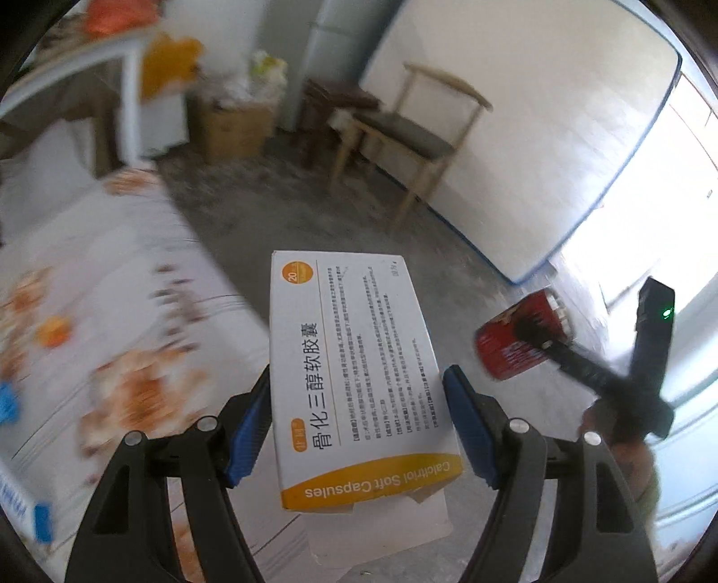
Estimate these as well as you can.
From the lens, the point at [366, 402] is about 9 cm away.
The depth at the point at [382, 264] is 13 cm.
The point at [420, 395] appears at a camera distance of 10 cm.
